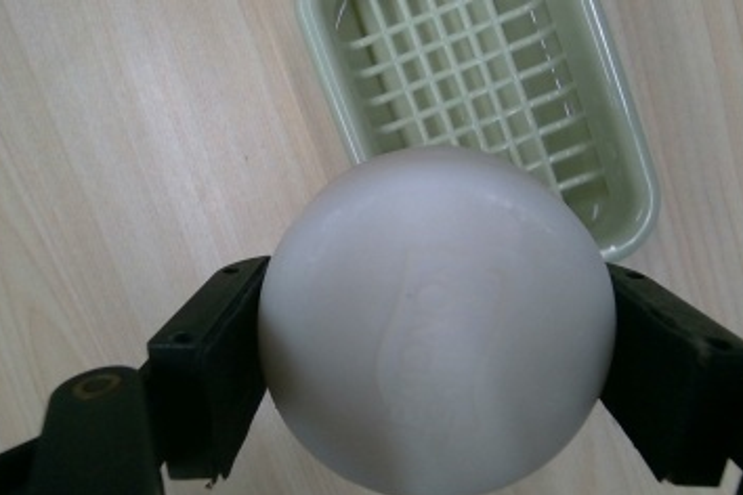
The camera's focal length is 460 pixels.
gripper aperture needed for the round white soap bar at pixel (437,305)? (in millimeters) 60 mm
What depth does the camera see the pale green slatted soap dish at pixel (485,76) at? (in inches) 6.1 in
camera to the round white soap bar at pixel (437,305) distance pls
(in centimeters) 7.0 cm
